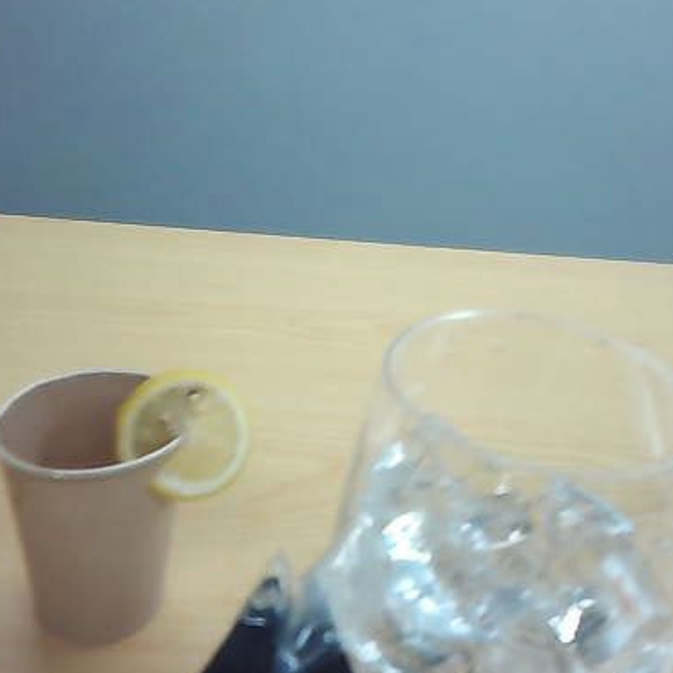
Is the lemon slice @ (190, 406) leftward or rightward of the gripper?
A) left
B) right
A
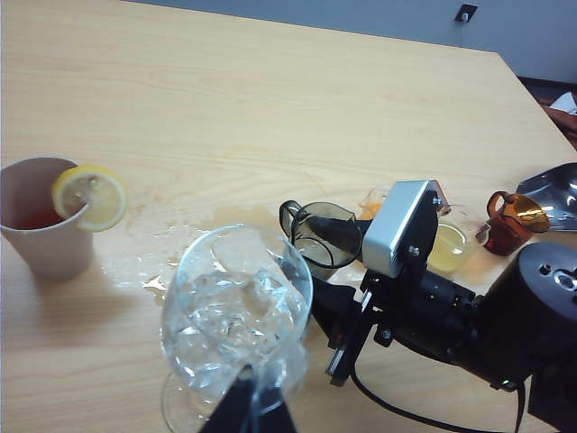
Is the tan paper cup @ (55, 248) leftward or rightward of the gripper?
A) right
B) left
B
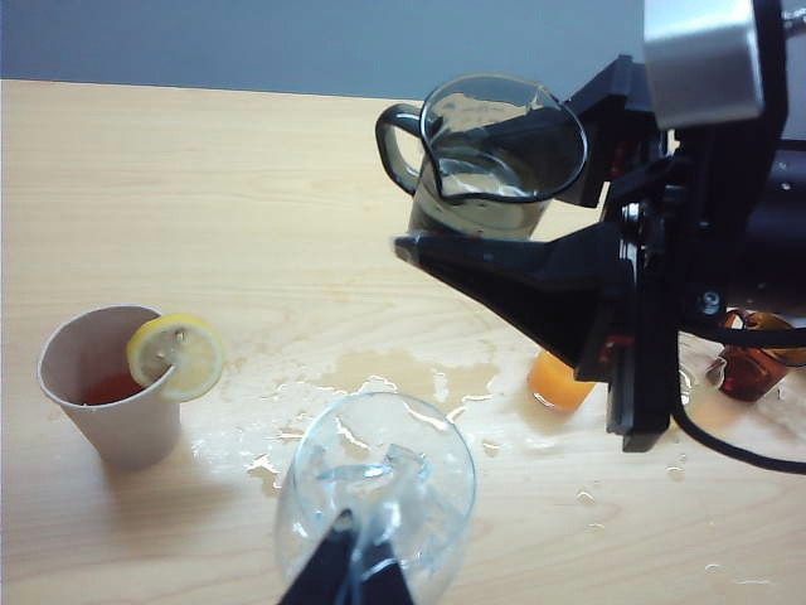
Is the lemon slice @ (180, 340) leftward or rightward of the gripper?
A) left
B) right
A
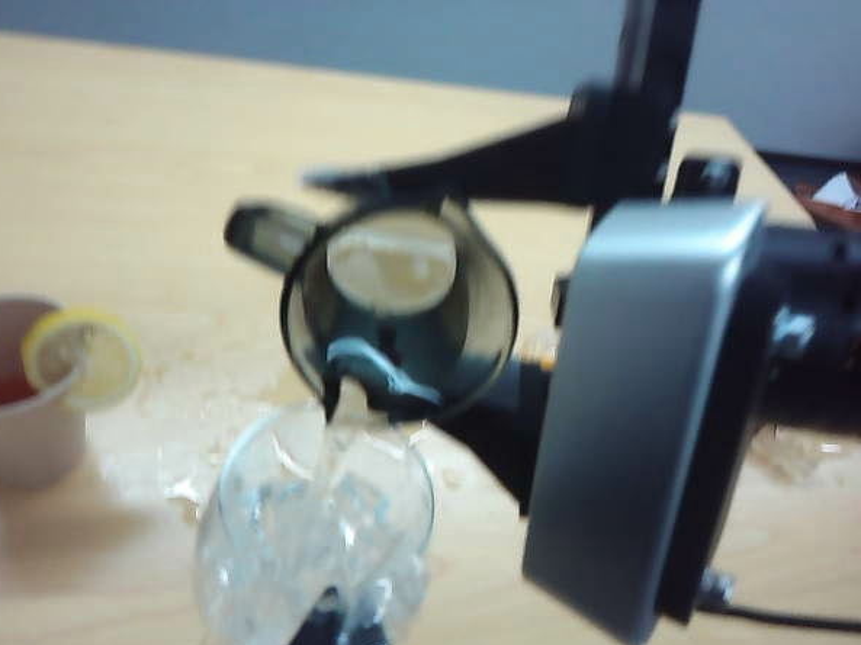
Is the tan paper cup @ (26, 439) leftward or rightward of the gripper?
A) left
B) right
A
